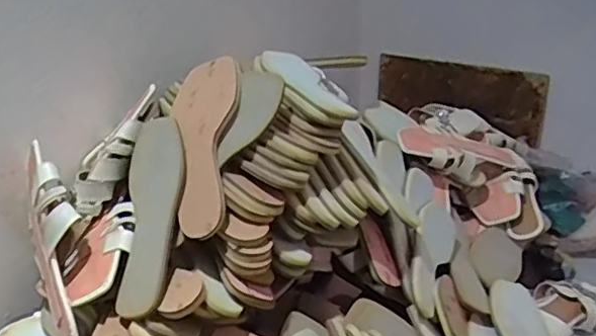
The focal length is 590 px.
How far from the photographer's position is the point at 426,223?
2.668 feet

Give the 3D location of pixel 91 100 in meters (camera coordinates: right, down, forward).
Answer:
(-0.267, -0.087, 0.769)

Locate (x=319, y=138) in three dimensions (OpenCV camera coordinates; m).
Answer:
(0.024, -0.034, 0.677)

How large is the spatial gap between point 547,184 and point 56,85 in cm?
76.2

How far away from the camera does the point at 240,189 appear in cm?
64.9

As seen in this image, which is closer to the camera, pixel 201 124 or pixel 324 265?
pixel 201 124

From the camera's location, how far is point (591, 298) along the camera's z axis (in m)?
0.878

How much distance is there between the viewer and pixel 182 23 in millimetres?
920

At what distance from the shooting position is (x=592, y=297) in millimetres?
881

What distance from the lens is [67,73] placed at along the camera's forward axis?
2.350 feet

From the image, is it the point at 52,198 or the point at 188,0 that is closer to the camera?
the point at 52,198

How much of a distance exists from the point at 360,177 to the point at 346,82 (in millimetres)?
654

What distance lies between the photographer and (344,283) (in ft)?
2.568

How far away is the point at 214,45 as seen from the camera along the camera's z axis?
0.901 m

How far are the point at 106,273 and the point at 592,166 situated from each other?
897 mm

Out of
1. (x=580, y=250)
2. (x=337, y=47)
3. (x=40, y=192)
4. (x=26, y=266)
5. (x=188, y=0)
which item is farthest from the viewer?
(x=337, y=47)

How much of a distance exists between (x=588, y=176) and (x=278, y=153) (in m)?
0.576

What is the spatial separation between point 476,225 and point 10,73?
2.346 ft

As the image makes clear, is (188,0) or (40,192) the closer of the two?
(40,192)

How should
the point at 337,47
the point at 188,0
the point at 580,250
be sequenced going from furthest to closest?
the point at 337,47 → the point at 580,250 → the point at 188,0

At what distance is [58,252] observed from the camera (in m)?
0.637

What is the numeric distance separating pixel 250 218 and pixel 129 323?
0.162m

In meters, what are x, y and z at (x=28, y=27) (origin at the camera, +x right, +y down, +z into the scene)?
(-0.299, -0.156, 0.660)
